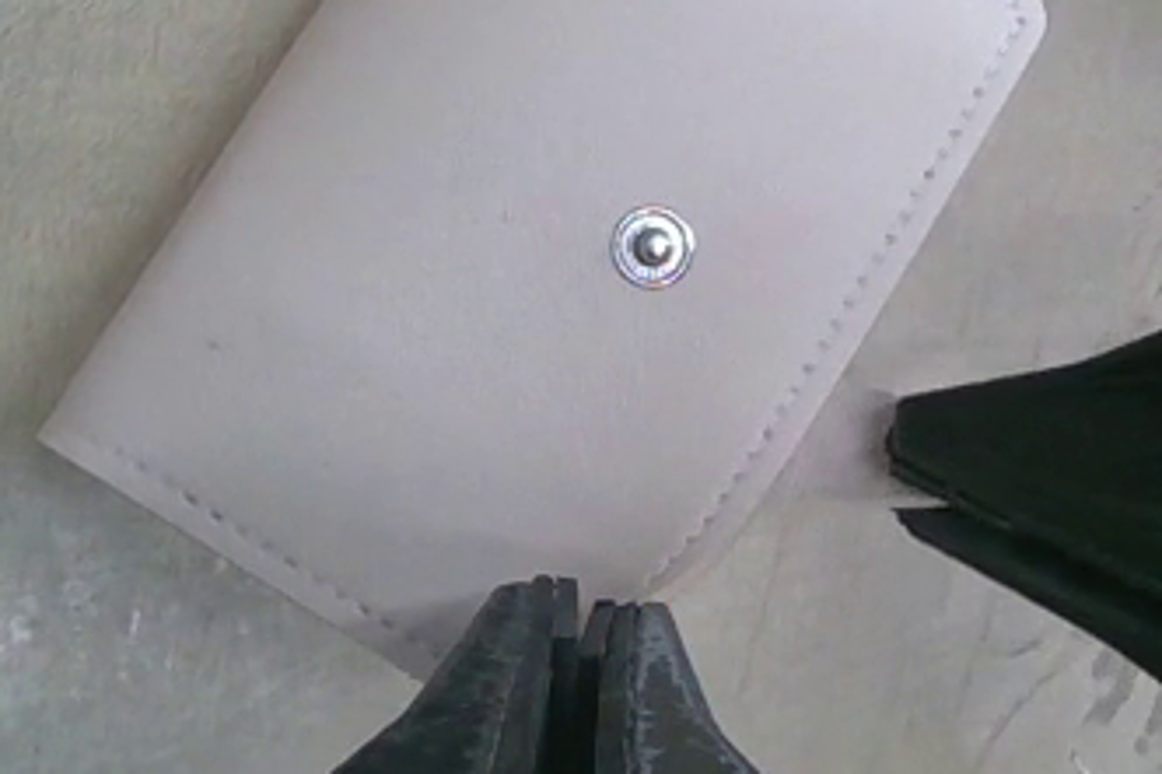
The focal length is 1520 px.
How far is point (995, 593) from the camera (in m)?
0.310
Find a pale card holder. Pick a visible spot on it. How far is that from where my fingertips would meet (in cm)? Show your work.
Where the fingertips would meet: pixel (588, 622), depth ~ 14.8 cm
Pale card holder: pixel (495, 320), depth ~ 16.1 cm
Forward = object depth - fingertip depth = 16.1 - 14.8 = 1.3 cm
Right of the fingertips ~ -1.1 cm
Down from the fingertips ~ -3.0 cm
Distance = sqrt(forward**2 + right**2 + down**2) = sqrt(1.3**2 + (-1.1)**2 + (-3.0)**2) = 3.4 cm
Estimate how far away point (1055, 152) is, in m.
0.297
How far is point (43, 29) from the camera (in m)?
0.164
